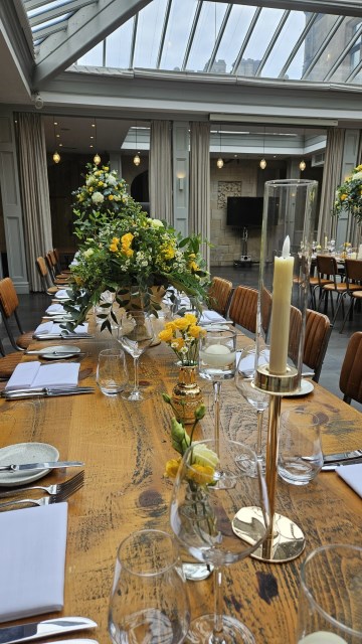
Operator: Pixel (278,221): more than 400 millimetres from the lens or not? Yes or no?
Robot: yes
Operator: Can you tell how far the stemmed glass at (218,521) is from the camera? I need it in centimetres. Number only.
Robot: 69.8
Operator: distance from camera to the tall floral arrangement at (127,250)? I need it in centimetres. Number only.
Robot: 151.1
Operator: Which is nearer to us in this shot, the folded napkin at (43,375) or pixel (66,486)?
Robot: pixel (66,486)
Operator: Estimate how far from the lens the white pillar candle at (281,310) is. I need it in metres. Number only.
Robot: 0.761
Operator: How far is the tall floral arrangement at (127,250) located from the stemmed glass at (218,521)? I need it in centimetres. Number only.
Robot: 92.5
